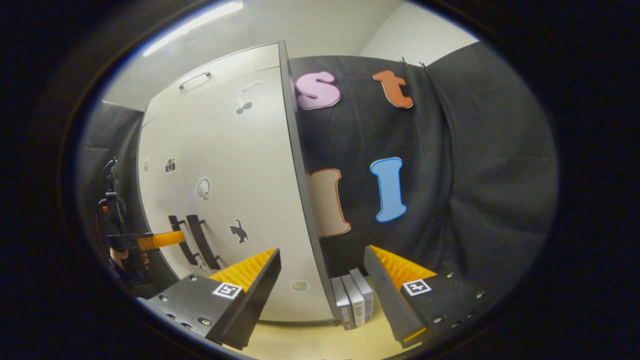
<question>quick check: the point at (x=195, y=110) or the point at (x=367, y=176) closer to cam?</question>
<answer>the point at (x=195, y=110)</answer>
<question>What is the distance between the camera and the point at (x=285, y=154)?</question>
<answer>0.275 meters</answer>
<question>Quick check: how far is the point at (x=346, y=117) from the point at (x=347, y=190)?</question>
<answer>0.326 meters</answer>
